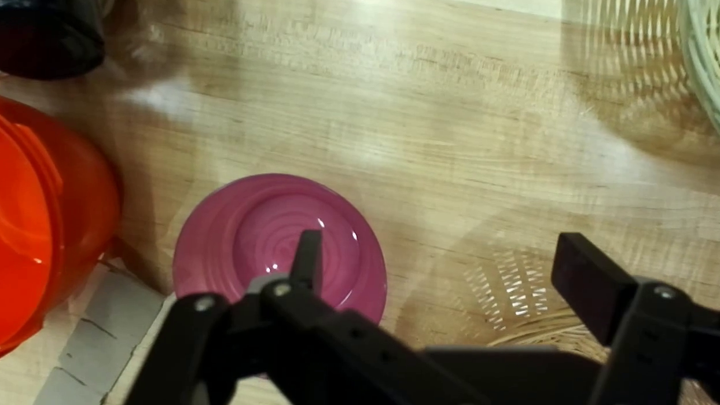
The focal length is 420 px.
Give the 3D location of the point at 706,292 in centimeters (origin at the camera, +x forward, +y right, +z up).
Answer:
(26.0, 21.2, -5.5)

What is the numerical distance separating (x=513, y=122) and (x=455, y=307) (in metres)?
0.12

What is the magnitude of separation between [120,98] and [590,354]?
1.109ft

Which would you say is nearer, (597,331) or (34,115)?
(597,331)

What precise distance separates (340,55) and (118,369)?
0.27 m

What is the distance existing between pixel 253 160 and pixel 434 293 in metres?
0.15

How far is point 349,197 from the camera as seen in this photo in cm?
27.2

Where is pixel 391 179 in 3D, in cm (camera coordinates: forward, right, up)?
(26.7, 2.0, 1.5)

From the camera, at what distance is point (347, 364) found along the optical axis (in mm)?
82

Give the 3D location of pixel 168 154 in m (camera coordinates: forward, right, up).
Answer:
(0.279, -0.126, 0.031)

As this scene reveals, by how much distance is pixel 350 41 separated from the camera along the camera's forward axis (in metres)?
0.25

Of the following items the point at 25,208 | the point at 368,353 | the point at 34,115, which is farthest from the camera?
the point at 25,208

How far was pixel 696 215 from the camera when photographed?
0.25 metres

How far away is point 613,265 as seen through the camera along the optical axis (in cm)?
13.0

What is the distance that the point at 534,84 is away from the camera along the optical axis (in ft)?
0.81

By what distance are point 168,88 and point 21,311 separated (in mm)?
163

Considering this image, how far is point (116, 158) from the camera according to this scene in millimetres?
283

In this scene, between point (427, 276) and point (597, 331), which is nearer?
point (597, 331)

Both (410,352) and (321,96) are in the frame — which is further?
(321,96)

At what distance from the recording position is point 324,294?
28.4 centimetres

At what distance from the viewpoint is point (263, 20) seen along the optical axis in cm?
25.7

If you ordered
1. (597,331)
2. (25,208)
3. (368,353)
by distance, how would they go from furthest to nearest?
(25,208) > (597,331) > (368,353)

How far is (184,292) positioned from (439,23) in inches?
8.61
